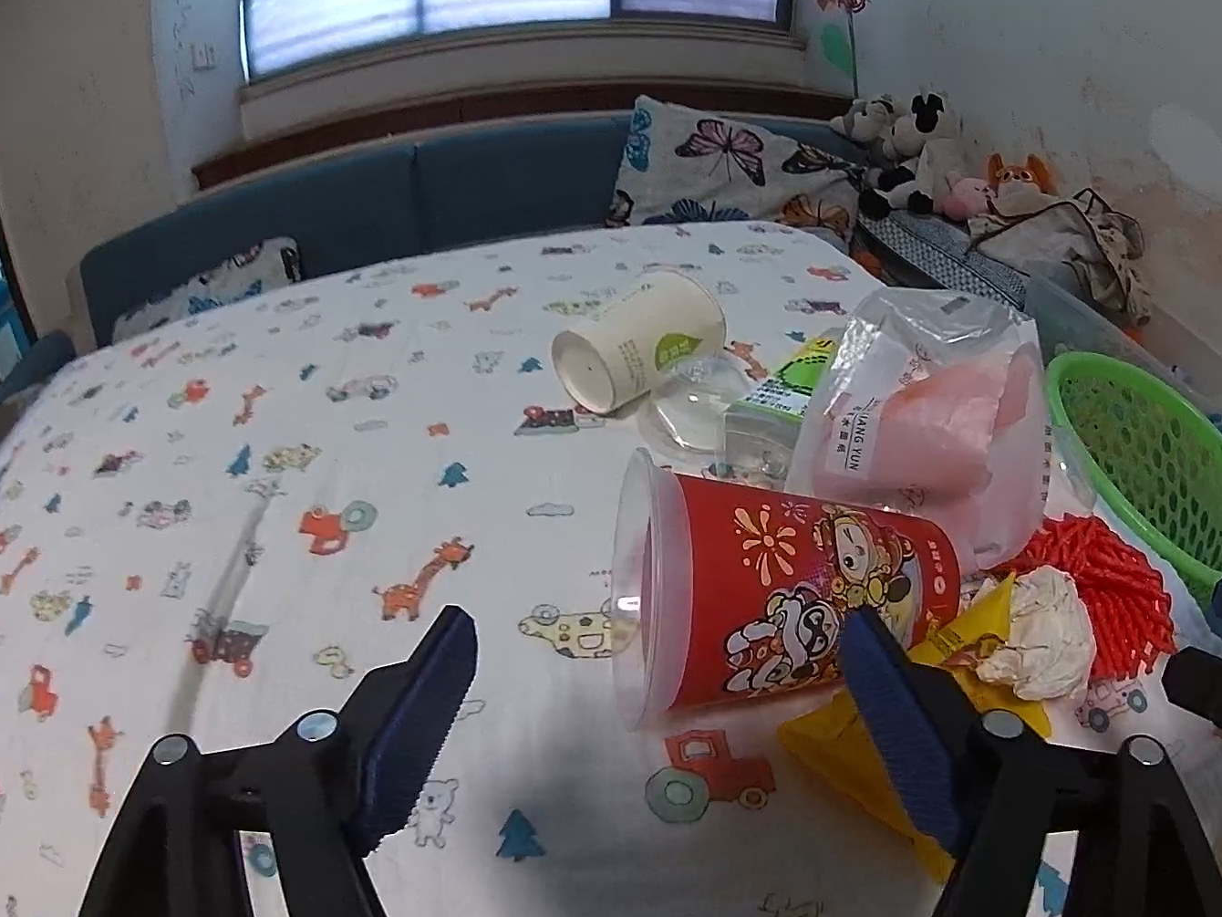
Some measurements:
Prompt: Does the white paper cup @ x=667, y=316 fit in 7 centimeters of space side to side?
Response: Yes

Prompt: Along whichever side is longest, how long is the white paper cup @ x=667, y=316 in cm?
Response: 10.2 centimeters

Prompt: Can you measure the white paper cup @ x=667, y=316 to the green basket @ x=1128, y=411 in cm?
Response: 47.2 centimeters

